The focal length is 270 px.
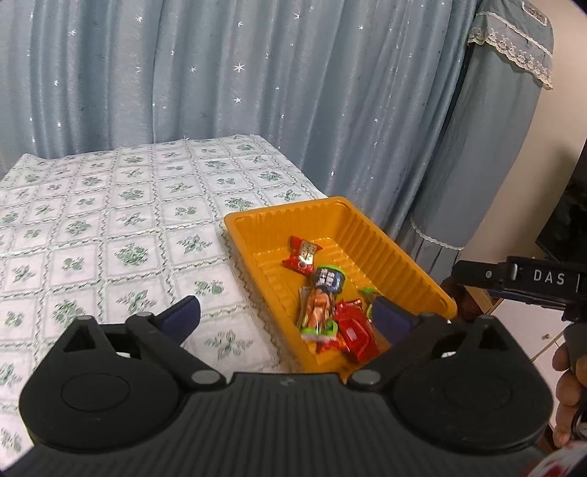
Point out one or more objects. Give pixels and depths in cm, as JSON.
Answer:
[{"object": "tablecloth", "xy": [110, 220], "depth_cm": 40.6}]

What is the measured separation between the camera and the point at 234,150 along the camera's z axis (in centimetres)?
70.2

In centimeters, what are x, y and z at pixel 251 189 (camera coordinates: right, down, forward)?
(-7.1, -8.8, 55.4)

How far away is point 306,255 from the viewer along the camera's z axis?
1.275 feet

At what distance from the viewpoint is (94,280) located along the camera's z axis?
310 millimetres

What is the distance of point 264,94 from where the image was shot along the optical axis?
776 mm

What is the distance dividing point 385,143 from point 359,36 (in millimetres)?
571

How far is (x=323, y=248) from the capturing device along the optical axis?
44.6cm

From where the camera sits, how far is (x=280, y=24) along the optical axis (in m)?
0.670

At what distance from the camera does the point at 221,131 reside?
79.4 cm

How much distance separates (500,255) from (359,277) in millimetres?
1399

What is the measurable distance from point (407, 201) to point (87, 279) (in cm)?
139.2

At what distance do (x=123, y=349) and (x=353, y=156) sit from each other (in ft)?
4.050

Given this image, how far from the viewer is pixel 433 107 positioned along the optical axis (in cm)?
105.9

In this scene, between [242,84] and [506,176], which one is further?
[506,176]

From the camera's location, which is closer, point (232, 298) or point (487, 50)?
point (232, 298)

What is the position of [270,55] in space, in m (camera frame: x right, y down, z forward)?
(-0.047, -0.522, 0.688)

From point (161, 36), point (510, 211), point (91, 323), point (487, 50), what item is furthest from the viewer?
point (510, 211)
